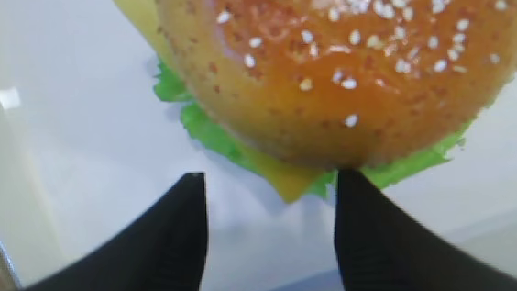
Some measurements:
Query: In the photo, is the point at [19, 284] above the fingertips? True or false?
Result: False.
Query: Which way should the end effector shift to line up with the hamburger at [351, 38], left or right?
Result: Right.
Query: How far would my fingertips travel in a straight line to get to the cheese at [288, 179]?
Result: 0.027 metres.
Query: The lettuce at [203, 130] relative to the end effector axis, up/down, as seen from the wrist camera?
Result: 0.007 metres up.
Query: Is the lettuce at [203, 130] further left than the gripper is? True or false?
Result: True.
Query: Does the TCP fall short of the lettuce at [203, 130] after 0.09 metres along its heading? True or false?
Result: False.
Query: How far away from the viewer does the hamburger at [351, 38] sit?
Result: 0.088 metres.
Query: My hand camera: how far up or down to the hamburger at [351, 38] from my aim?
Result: 0.052 metres up.
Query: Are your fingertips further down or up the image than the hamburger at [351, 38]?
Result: Down.
